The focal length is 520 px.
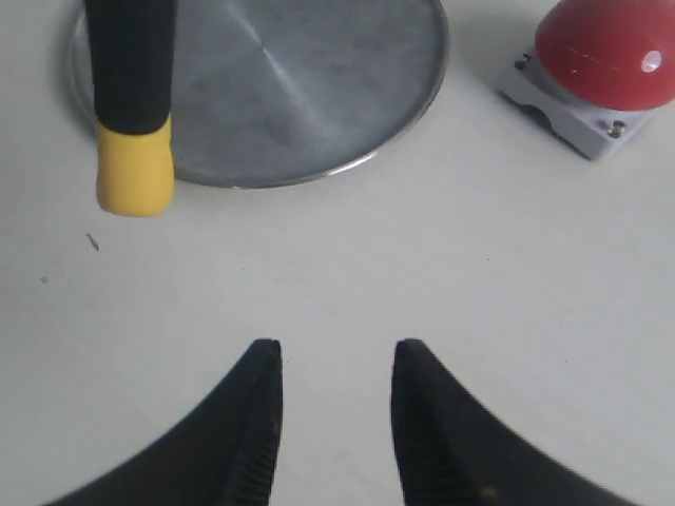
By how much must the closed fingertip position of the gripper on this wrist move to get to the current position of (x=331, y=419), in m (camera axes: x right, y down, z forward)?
(-0.003, 0.058, 0.138)

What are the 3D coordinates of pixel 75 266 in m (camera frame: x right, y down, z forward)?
(-0.148, 0.019, 0.298)

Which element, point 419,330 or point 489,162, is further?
point 489,162

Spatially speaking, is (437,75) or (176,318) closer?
(176,318)

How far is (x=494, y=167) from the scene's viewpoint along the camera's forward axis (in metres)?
0.330

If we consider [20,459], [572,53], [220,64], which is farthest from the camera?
[220,64]

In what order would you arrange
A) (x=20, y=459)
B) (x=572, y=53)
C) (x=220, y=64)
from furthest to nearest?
(x=220, y=64) → (x=572, y=53) → (x=20, y=459)

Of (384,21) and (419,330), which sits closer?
(419,330)

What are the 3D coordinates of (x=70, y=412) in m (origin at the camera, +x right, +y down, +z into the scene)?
(-0.132, 0.089, 0.260)

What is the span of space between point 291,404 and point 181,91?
22.2 centimetres

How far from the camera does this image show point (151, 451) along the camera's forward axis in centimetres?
7.3

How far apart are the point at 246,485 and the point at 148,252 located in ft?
0.799

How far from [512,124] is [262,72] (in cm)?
17.5

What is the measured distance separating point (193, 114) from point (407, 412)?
0.960 ft

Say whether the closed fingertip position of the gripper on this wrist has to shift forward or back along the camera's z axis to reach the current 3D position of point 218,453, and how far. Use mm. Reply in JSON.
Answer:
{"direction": "back", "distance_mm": 48}

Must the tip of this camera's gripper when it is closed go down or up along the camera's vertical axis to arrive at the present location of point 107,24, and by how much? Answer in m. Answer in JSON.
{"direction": "up", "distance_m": 0.082}

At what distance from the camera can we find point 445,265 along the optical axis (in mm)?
297

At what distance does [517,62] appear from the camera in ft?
1.103

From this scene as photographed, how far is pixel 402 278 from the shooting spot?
29.3 cm

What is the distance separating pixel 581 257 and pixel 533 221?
3.3 cm

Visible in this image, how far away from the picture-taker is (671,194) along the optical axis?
319mm

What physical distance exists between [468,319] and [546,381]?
48 mm

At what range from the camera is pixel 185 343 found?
10.89 inches

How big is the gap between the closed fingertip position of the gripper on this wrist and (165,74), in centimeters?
8.9

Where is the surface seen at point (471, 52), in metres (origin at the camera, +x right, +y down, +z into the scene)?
(0.098, -0.130, 0.377)

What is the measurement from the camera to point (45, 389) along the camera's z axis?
26.6 centimetres

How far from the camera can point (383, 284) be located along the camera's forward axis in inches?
11.50
